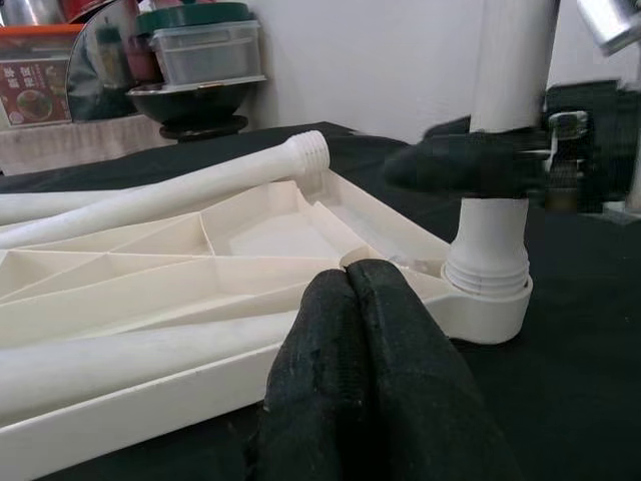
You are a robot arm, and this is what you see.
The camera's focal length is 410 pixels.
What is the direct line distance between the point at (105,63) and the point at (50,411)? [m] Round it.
1.32m
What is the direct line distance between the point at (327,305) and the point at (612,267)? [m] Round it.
0.32m
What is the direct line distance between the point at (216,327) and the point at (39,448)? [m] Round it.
0.08m
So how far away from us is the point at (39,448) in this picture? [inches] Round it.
6in
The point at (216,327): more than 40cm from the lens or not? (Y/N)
N
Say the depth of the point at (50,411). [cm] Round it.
17cm
